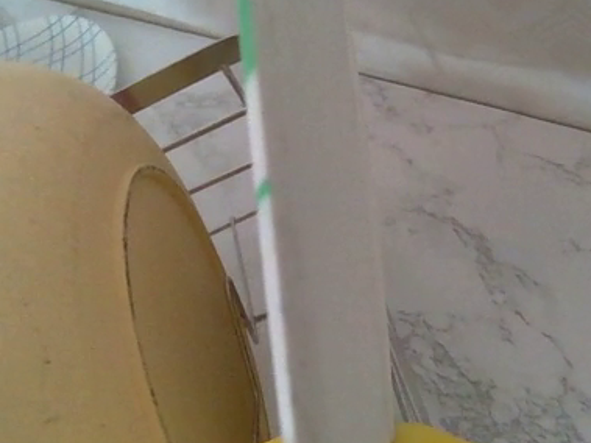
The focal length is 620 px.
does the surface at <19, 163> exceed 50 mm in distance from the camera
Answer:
Yes.
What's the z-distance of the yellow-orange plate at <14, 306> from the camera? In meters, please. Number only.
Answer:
0.115
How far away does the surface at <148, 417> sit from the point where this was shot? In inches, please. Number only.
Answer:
5.1
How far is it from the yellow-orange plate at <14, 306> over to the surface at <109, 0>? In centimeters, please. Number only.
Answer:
46.8
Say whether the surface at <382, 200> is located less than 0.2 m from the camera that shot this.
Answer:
No.
